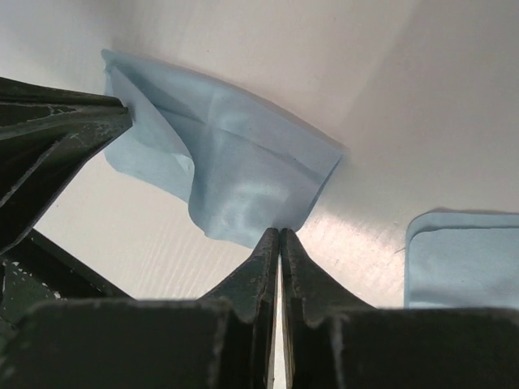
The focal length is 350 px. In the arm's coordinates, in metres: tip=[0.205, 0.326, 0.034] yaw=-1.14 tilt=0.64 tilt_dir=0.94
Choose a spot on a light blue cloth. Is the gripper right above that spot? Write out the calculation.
Light blue cloth: pixel (215, 146)
Where the gripper would land: (294, 216)
Gap right in the picture ≈ -0.044 m
Gap up in the picture ≈ 0.031 m
Picture right, in the arm's axes = (cos(yaw), sin(yaw)) = (cos(-1.14), sin(-1.14)) = (0.418, -0.909)
Picture up, in the arm's axes = (-sin(yaw), cos(yaw)) = (0.909, 0.418)
Move = gap right · picture right + gap up · picture up = -0.044 · (0.418, -0.909) + 0.031 · (0.909, 0.418) = (0.010, 0.053) m
Target = tip + move = (0.205, 0.326) + (0.010, 0.053) = (0.215, 0.379) m
Length of the move = √(0.010² + 0.053²) = 0.054 m
Lined up (within 0.02 m)? 0.054 ≥ 0.02, so no
